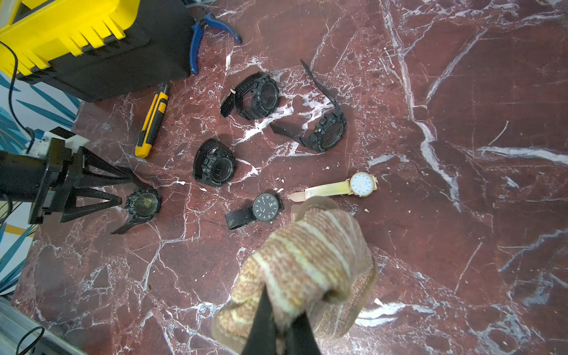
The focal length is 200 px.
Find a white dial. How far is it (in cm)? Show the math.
Position in the image: (361, 182)
Opposite edges: (361, 172), (361, 196)
Apparent size = 196 - 172 = 24 px
True size ≈ 3.0 cm
Distance = focal length × true size / apparent size = 200 × 3.0 / 24 = 25.0 cm
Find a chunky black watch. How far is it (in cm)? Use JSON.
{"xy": [259, 84], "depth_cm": 30.3}
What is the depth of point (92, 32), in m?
0.307
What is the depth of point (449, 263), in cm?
22.5
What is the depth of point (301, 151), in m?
0.311
